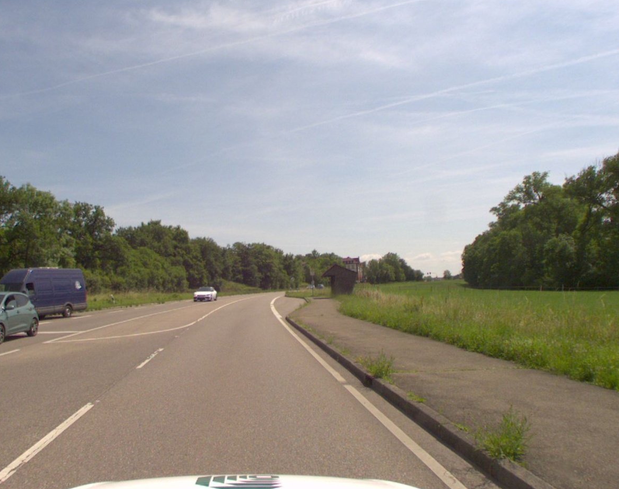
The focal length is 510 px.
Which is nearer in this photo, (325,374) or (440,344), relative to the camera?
(325,374)

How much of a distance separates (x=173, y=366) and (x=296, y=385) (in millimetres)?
2924

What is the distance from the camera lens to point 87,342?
529 inches

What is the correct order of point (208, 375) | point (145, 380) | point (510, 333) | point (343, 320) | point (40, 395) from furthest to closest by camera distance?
point (343, 320)
point (510, 333)
point (208, 375)
point (145, 380)
point (40, 395)

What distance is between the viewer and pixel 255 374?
8517 mm

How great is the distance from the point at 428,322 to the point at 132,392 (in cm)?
838

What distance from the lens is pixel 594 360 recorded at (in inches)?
293

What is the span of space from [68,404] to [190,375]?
7.94 feet

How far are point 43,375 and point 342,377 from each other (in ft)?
17.2

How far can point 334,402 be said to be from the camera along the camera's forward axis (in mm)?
6632

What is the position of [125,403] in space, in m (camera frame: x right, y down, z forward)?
(-2.47, 2.09, 6.38)

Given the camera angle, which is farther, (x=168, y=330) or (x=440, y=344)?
(x=168, y=330)

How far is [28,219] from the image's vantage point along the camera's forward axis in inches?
1715

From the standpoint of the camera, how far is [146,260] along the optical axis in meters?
69.2

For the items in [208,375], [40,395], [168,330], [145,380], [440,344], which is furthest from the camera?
[168,330]

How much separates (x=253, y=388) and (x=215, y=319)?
53.8ft

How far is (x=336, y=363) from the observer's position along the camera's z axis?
9.88 meters

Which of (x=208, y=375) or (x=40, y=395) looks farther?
(x=208, y=375)

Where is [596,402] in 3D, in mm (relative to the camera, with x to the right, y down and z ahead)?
(2935, 1654, 5789)

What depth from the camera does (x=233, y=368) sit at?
9.14 m

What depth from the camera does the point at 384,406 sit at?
6377 millimetres

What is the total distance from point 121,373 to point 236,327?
9.70 m

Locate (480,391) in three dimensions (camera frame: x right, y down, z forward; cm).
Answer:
(199, 176, 641)
